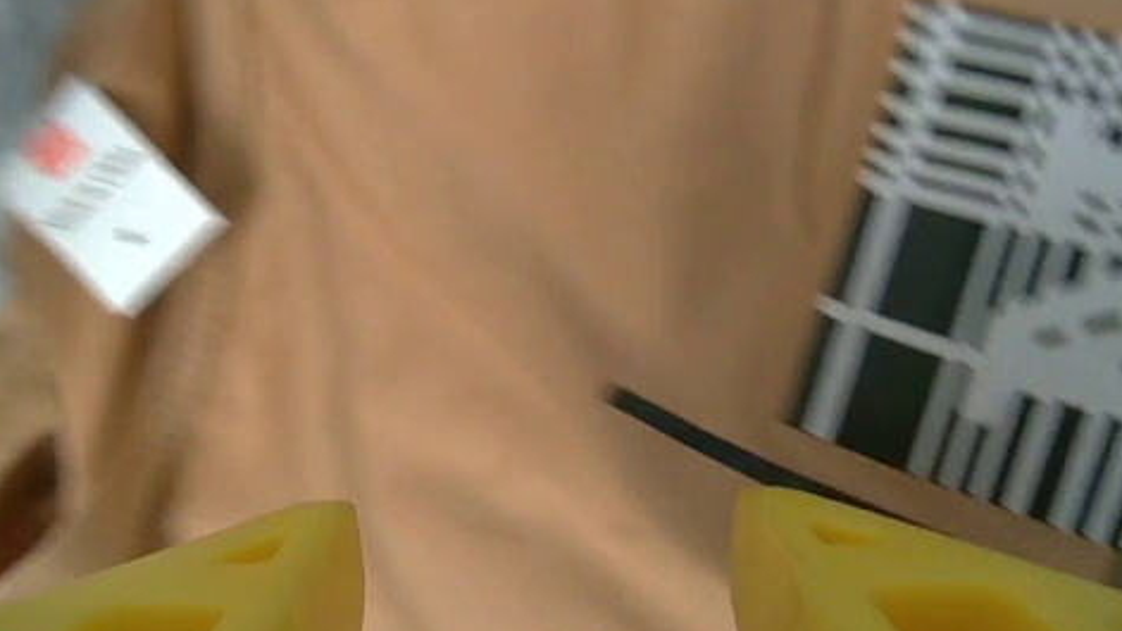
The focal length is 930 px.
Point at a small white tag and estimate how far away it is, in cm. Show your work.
Pixel: (89, 184)
Endpoints: (32, 128), (177, 273)
Apparent size = √((177 - 32)² + (273 - 128)²) = 205 px
True size ≈ 3.5 cm
Distance from the camera = focal length × true size / apparent size = 930 × 3.5 / 205 = 15.9 cm
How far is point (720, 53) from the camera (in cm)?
13.1
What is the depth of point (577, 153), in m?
0.143
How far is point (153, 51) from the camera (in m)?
0.168
